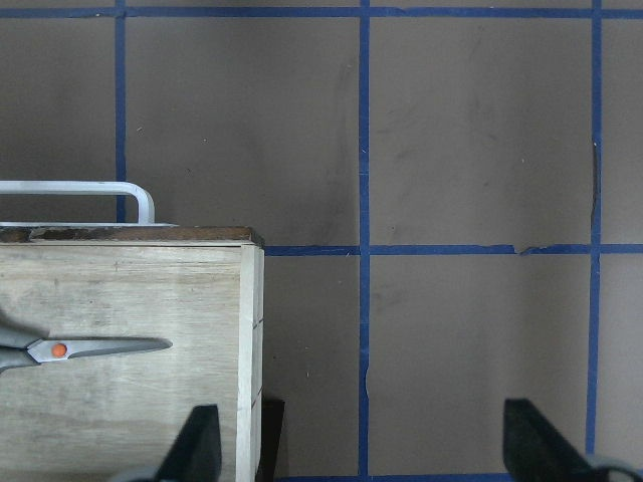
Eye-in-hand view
Along the direction of approach, how far does the scissors at pixel column 23, row 348 lie ahead of the tips? Reply in plain English.
The fingertips would draw level with the scissors at pixel column 23, row 348 after a forward move of 0.182m.
how much do we shift the wrist sideways to center the fingers on the scissors at pixel column 23, row 348
Reply in plain English.
The lateral move that lines the hand up with the scissors at pixel column 23, row 348 is 0.238m left.
